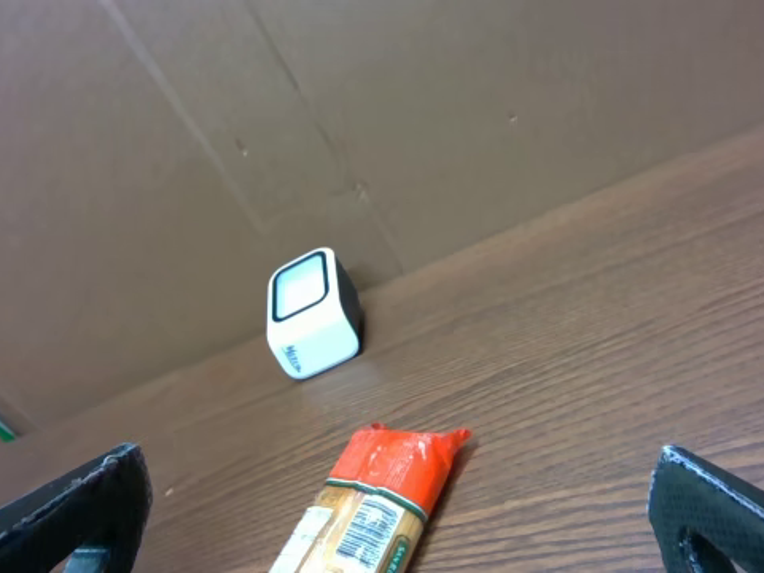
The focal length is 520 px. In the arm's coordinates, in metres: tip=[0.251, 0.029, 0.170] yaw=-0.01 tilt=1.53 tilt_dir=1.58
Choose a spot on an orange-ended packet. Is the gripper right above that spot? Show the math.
Orange-ended packet: pixel (358, 530)
Going straight down, the gripper lands: below the image
Offset right in the image ~ -0.107 m
Offset up in the image ~ 0.128 m
Image right, in the arm's axes = (cos(yaw), sin(yaw)) = (cos(-0.01), sin(-0.01)) = (1.000, -0.010)
Image up, in the arm's axes = (-sin(yaw), cos(yaw)) = (0.010, 1.000)
Move = offset right * image right + offset up * image up = -0.107 * (1.000, -0.010) + 0.128 * (0.010, 1.000) = (-0.106, 0.129) m
Target = tip + move = (0.251, 0.029) + (-0.106, 0.129) = (0.145, 0.158) m
Distance to move = sqrt((-0.106)**2 + 0.129**2) = 0.167 m
Lined up (within 0.02 m)? 0.167 >= 0.02, so no
